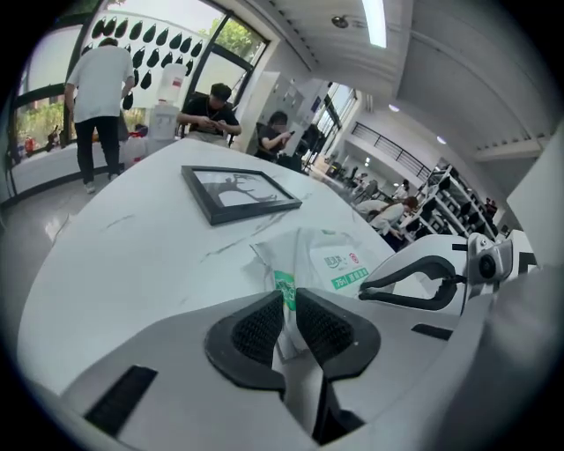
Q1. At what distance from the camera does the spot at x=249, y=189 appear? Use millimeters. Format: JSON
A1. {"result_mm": 245}

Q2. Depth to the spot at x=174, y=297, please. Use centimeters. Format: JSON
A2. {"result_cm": 7.4}

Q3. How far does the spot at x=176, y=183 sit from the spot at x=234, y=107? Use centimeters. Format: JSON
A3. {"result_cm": 281.2}

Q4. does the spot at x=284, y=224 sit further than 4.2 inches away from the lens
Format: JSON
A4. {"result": true}

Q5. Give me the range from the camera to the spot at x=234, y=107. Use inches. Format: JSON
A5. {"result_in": 73.9}

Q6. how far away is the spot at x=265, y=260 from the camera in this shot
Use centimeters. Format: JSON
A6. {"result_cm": 13.4}

